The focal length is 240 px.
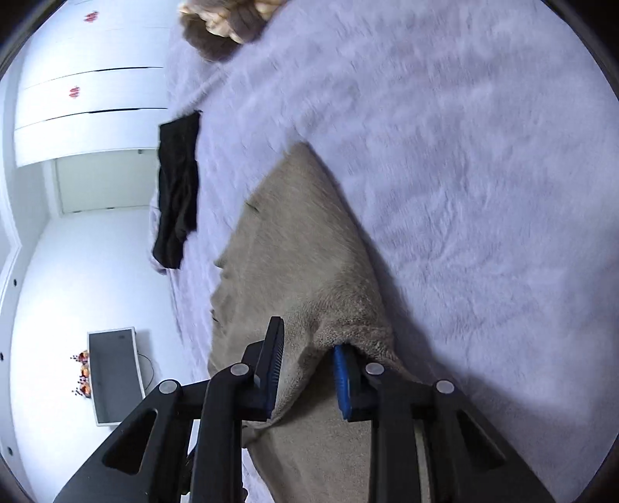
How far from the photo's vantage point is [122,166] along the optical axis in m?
1.902

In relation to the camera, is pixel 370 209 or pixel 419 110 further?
pixel 370 209

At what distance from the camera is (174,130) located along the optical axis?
558mm

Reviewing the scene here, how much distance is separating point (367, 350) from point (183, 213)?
535 millimetres

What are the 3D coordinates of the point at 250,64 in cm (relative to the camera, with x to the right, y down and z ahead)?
(-8.1, -29.5, 25.4)

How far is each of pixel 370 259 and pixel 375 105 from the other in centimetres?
9.0

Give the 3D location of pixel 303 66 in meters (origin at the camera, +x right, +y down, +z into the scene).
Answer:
(-0.002, -0.179, 0.162)

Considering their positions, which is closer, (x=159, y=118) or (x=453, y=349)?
(x=453, y=349)

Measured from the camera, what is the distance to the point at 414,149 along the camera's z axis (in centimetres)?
9.7

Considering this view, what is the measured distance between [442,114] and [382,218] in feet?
0.208

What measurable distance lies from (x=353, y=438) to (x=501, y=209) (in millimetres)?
162

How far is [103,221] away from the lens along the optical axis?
2011 millimetres

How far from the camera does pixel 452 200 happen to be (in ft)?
0.279

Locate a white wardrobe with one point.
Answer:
(89,96)

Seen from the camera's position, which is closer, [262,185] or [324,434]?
[324,434]

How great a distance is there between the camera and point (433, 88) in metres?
0.080

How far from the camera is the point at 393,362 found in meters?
0.096

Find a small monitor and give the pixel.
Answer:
(114, 375)

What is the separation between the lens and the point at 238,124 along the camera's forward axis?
283mm
